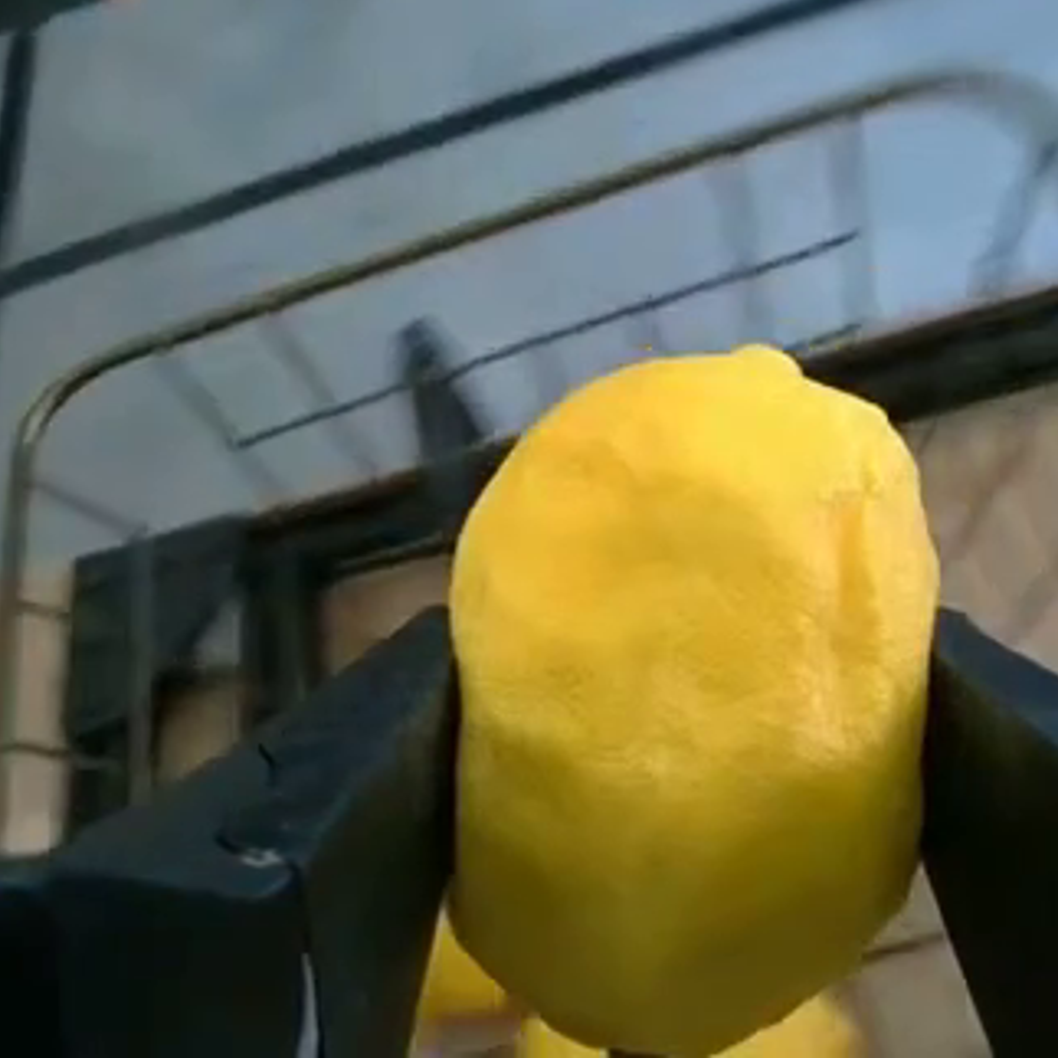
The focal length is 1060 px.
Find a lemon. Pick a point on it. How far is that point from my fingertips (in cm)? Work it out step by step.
Where the fingertips would meet: at (654, 664), depth: about 11.0 cm
Lemon: at (696, 568), depth: about 8.8 cm
Forward = object depth - fingertip depth = 8.8 - 11.0 = -2.2 cm
Right of the fingertips: about 0.1 cm
Down from the fingertips: about -1.2 cm
Distance = sqrt(forward^2 + right^2 + down^2) = sqrt((-2.2)^2 + 0.1^2 + (-1.2)^2) = 2.5 cm
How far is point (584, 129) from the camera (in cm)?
150.6
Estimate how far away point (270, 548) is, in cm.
32.0
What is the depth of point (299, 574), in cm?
31.6
